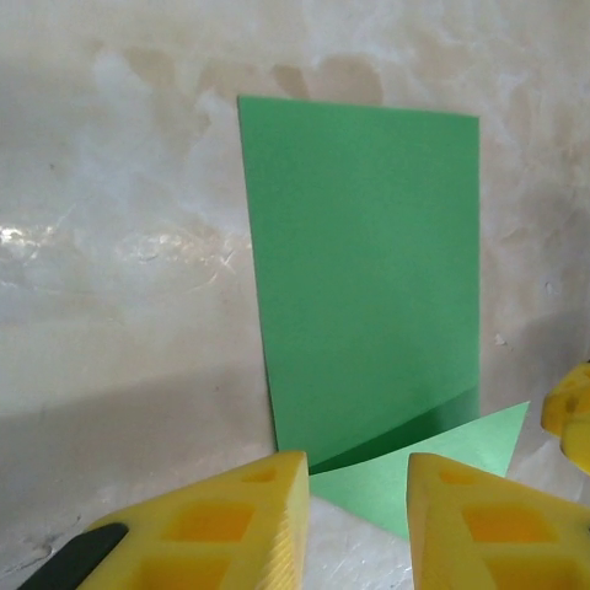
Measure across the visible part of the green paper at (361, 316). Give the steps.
Actual size ≈ 11.1 cm
Edge pixels: (358, 107), (364, 458)
Size in pixels = √((364 - 358)² + (458 - 107)²) = 351 px
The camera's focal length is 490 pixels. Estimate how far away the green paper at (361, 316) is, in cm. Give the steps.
Depth = focal length × actual size / size in pixels = 490 × 11.1 / 351 = 15.5 cm
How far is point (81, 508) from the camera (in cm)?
10.1
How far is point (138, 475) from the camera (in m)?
0.109
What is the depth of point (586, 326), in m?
0.289
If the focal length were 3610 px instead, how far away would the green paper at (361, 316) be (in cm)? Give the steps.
Depth = focal length × actual size / size in pixels = 3610 × 11.1 / 351 = 114.2 cm
